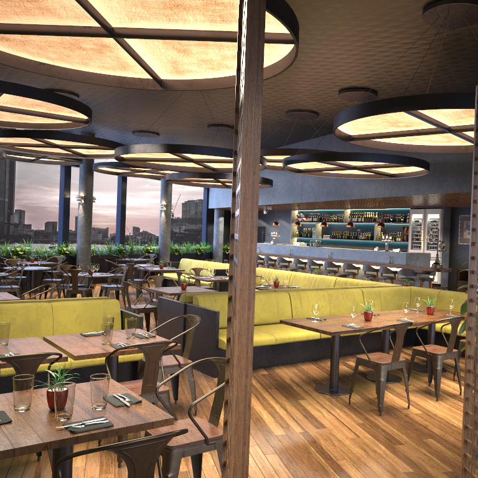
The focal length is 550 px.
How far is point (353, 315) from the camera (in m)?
6.200
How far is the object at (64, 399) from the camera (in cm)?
281.9
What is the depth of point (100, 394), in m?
2.956
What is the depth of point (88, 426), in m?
2.719
